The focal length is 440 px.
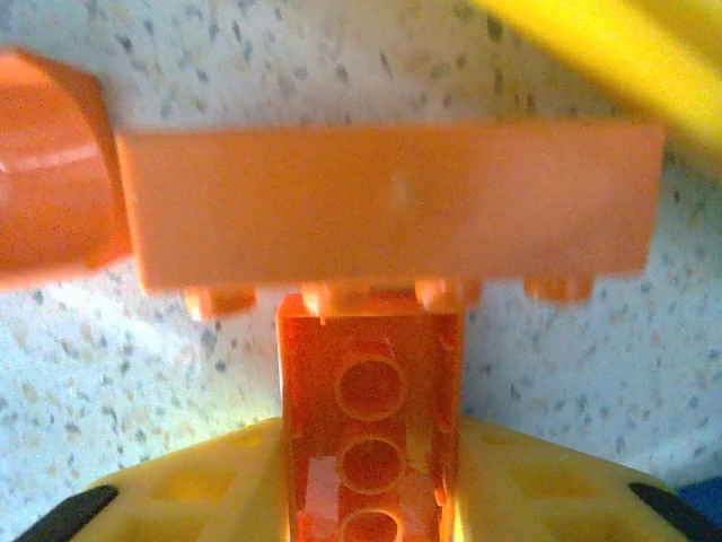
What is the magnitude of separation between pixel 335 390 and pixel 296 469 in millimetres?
20

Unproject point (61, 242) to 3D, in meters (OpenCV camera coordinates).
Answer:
(-0.047, -0.005, 0.068)

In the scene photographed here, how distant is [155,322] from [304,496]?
45 millimetres

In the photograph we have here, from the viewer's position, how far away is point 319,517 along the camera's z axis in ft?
0.286

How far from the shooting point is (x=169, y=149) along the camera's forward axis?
1.93 inches

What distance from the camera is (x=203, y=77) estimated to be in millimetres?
76

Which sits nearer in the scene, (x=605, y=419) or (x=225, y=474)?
(x=225, y=474)

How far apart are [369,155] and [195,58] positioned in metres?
0.045

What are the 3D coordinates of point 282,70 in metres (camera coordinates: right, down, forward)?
(-0.014, -0.036, 0.076)

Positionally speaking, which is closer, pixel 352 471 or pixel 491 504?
pixel 491 504

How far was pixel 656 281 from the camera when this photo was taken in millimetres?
90

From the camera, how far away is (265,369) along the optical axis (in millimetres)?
90

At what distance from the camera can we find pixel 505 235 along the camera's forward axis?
0.053 m

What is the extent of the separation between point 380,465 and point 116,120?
7.8 cm

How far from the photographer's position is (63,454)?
9.3 cm

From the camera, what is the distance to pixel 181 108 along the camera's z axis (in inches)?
3.03

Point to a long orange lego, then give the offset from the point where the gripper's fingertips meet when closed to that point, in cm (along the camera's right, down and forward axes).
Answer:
(389, 203), offset (0.2, -4.3, -4.1)
